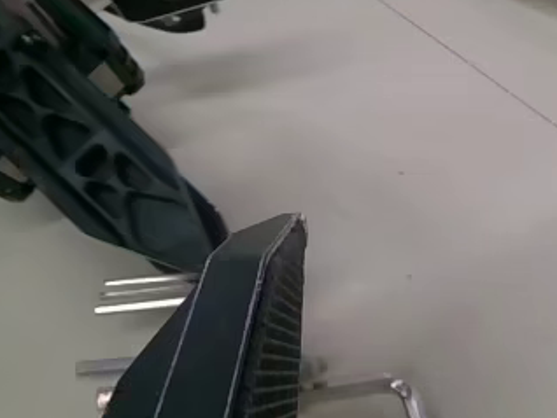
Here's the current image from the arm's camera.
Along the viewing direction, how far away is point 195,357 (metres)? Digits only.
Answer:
0.067
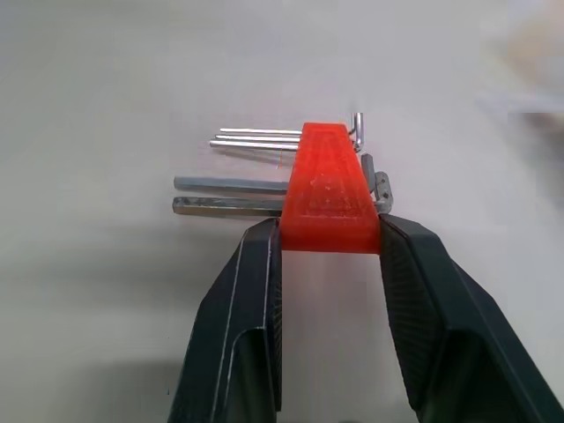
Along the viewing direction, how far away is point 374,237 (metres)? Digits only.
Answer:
0.091
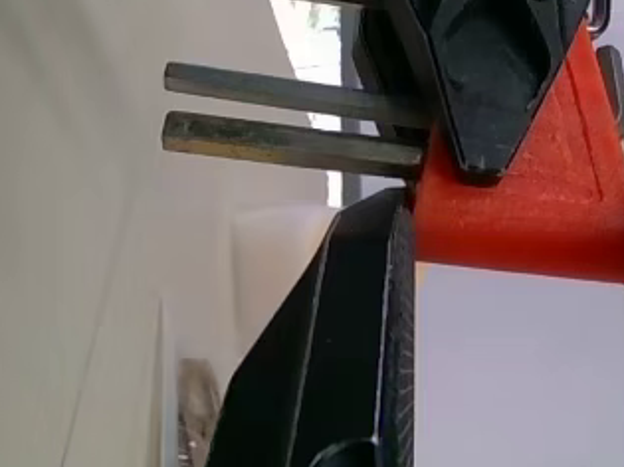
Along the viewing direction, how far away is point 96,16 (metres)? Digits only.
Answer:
0.373
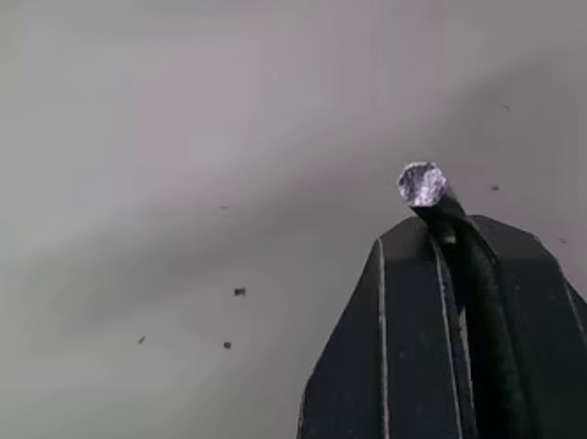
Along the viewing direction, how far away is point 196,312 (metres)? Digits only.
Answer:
0.111
